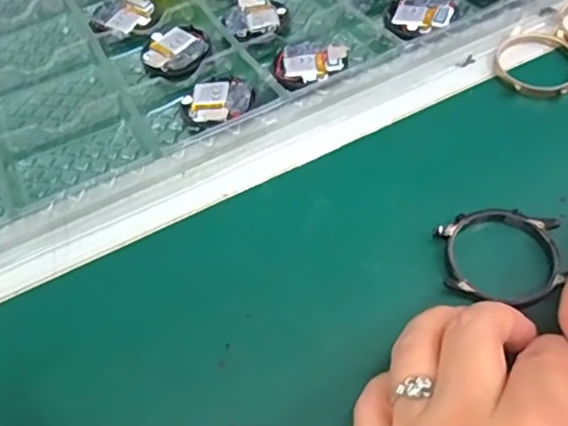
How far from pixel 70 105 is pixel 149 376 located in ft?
0.579

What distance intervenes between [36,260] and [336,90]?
0.575 feet

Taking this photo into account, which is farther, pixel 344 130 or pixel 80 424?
pixel 344 130

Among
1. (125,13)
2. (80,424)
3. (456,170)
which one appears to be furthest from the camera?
(125,13)

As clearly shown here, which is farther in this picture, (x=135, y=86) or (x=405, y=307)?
(x=135, y=86)

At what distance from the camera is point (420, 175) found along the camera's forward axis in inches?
11.42

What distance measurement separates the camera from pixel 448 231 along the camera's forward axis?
0.257m

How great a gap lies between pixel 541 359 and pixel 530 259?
80mm

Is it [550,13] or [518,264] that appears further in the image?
[550,13]

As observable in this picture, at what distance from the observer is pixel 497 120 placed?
306mm

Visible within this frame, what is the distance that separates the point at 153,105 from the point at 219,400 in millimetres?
171

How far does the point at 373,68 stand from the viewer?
0.322 m

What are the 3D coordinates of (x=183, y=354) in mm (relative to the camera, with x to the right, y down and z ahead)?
(-42, 59, 239)

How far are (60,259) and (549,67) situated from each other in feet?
0.901

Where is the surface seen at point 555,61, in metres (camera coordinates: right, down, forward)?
(0.151, -0.084, 0.321)

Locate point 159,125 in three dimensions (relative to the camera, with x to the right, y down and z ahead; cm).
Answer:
(-6.7, -4.7, 31.3)

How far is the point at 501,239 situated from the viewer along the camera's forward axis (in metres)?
0.263

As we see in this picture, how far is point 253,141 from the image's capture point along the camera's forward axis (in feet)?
0.988

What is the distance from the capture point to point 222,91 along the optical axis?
0.318 meters

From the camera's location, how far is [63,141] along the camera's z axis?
1.037ft

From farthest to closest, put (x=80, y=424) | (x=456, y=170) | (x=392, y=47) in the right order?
1. (x=392, y=47)
2. (x=456, y=170)
3. (x=80, y=424)

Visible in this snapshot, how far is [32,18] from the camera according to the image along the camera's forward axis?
391mm

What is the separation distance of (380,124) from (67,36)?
0.215m
